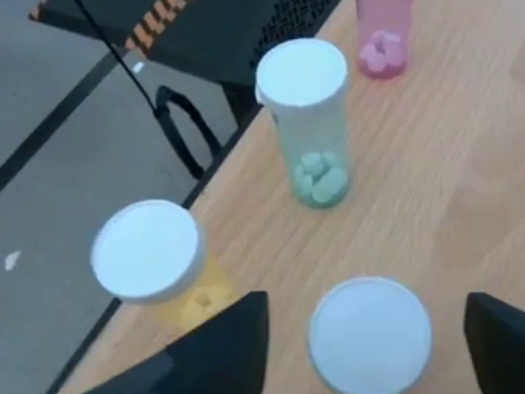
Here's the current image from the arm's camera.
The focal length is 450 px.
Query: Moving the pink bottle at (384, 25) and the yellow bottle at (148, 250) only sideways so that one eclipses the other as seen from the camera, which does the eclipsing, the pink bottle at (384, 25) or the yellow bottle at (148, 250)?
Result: the yellow bottle
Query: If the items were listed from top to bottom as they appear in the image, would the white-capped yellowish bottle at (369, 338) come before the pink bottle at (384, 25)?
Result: no
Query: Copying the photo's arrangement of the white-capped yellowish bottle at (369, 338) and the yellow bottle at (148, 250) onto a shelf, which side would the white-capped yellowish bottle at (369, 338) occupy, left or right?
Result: right
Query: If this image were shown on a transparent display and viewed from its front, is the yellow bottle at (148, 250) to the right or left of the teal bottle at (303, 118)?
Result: left
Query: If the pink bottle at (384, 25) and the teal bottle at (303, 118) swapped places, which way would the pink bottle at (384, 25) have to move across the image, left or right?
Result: left
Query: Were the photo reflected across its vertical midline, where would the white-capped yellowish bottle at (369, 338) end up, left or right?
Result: left
